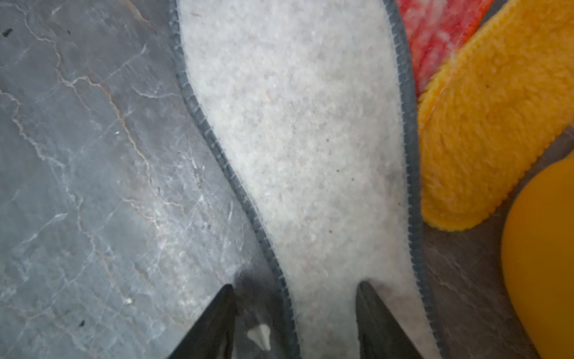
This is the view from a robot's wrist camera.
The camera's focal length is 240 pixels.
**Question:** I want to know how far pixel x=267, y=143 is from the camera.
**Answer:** 98mm

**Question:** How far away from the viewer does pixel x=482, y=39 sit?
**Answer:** 94mm

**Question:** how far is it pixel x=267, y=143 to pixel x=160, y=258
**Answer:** 63mm

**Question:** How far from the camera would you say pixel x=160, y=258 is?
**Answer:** 103mm

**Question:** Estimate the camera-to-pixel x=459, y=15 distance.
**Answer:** 99mm

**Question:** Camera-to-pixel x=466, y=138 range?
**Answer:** 96mm

